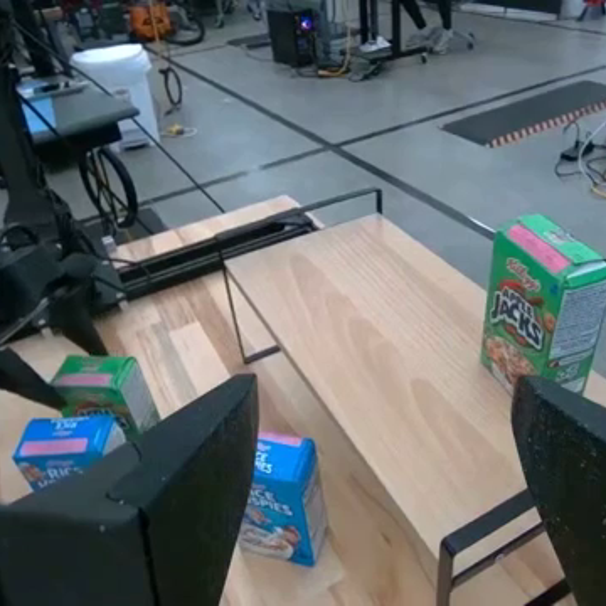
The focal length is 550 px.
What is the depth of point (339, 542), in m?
0.48
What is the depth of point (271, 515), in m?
0.43
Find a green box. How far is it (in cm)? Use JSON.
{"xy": [101, 386], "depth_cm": 49.1}
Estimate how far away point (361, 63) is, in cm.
477.8
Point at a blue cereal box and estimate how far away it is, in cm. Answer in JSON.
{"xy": [64, 445], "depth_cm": 43.7}
